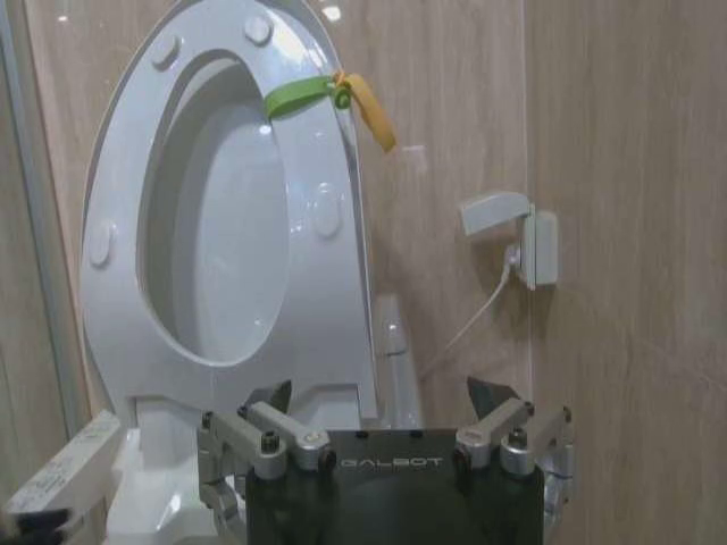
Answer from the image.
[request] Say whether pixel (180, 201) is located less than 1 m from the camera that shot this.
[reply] yes
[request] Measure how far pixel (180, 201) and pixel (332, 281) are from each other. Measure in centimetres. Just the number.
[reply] 26
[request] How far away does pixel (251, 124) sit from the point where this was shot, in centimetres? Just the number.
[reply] 51
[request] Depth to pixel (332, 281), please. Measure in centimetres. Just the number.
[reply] 42
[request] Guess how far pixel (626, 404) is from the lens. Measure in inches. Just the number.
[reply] 18
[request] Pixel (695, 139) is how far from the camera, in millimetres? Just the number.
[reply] 337
